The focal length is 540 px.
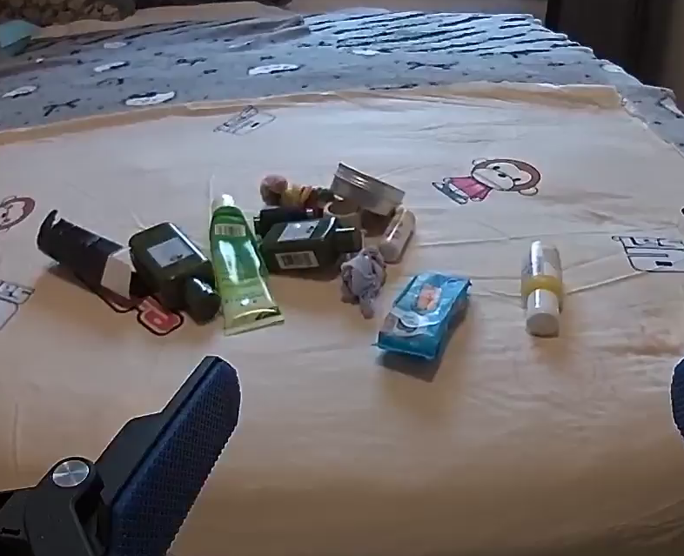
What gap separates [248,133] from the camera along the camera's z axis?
2.247 ft

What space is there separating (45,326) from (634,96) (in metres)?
0.855

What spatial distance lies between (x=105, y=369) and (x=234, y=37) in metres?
1.042

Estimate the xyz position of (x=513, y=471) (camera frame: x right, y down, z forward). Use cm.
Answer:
(9.4, 11.4, 28.4)

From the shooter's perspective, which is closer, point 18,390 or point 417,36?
point 18,390

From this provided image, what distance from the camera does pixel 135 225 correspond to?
0.517 metres

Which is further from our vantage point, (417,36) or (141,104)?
(417,36)

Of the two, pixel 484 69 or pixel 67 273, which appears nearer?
pixel 67 273

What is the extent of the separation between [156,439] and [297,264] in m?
0.342

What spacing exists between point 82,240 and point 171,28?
115.4cm

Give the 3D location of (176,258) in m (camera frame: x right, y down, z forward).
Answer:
(-0.133, -0.013, 0.416)

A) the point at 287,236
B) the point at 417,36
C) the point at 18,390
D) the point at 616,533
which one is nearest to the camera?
the point at 616,533

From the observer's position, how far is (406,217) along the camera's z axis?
0.474m

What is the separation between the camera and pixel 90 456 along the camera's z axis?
305mm

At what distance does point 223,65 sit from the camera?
95.5 centimetres

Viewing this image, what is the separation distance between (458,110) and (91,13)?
1490mm

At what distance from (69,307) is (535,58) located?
0.877m

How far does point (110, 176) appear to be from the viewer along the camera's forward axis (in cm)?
61.5

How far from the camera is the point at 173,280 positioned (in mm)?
400

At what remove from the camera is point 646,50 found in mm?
1646

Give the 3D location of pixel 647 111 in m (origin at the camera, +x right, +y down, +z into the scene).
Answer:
(0.459, -0.249, 0.691)

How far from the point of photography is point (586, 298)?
0.383 m

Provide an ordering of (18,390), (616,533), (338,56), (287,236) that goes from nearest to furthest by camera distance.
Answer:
(616,533) → (18,390) → (287,236) → (338,56)
